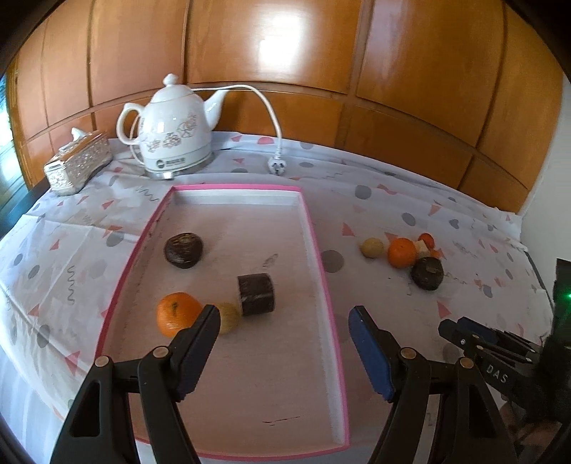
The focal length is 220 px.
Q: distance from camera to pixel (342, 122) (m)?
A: 0.428 m.
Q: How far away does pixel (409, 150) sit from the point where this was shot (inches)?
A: 17.3 in.
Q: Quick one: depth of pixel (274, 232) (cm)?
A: 26.7 cm.
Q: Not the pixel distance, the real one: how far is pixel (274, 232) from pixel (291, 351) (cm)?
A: 14.5 cm.
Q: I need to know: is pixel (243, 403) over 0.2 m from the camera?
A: No.
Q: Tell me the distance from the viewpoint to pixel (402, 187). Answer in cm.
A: 42.7 cm.
